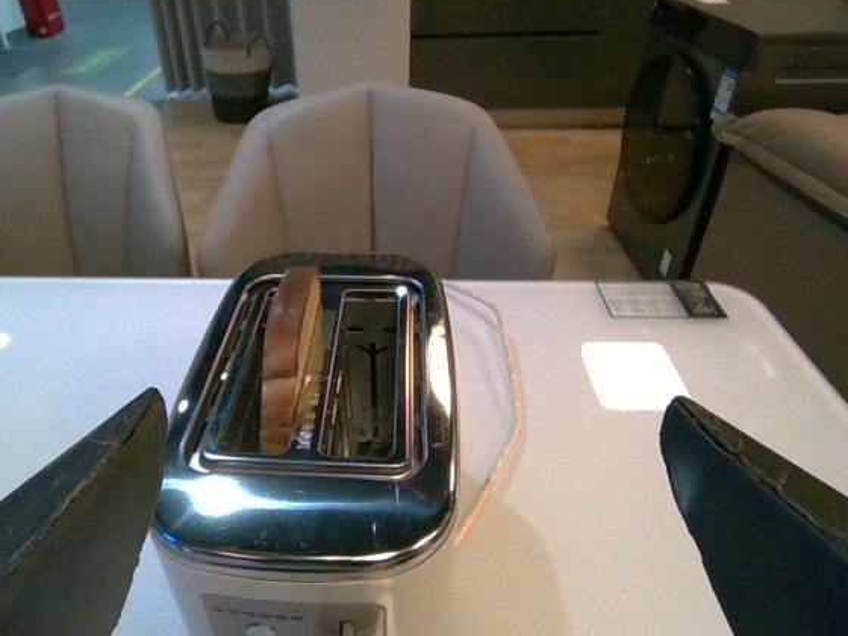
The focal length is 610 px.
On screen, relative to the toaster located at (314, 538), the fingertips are higher.
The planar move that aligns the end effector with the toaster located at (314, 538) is 3 cm left and 16 cm down.
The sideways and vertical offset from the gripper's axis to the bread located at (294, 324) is 5 cm left and 12 cm down.
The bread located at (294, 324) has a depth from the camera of 33 cm.
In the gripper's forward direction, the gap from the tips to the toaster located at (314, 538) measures 9 cm.
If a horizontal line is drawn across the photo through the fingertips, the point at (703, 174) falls above it.
